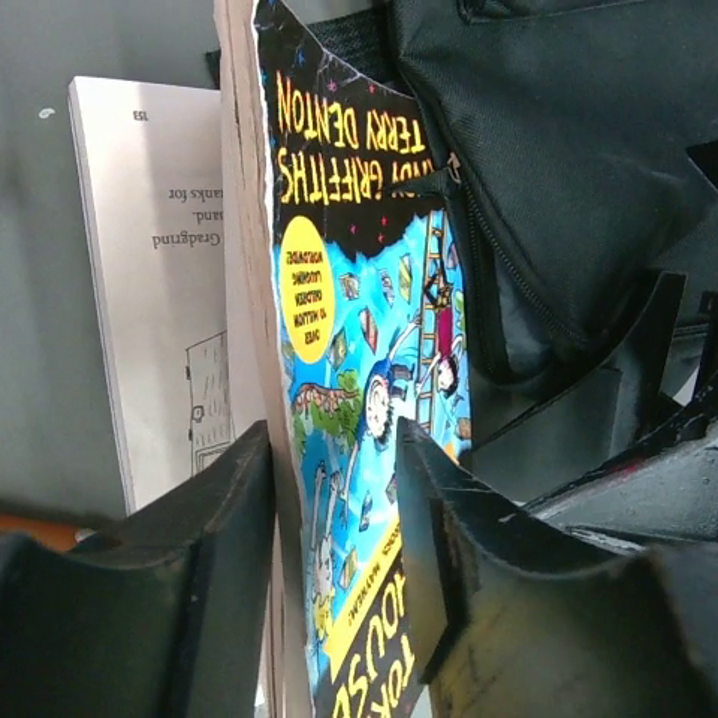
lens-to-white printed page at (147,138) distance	6.6 inches
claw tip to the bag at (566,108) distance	6.5 inches
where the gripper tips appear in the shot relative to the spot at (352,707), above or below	above
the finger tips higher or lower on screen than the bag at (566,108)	lower
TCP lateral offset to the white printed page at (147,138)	2.2 inches left
